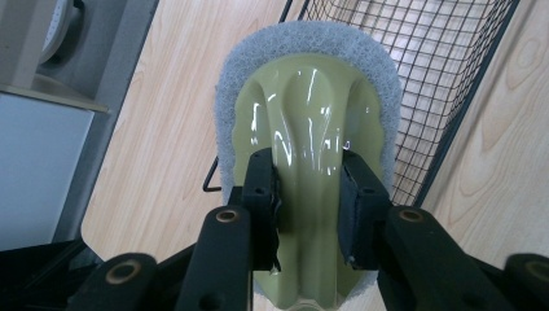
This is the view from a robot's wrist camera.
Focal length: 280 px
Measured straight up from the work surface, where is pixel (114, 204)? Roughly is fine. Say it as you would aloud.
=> zero centimetres
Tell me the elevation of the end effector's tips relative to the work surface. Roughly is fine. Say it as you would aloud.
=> nineteen centimetres
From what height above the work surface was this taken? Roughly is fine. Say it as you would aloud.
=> twenty-nine centimetres
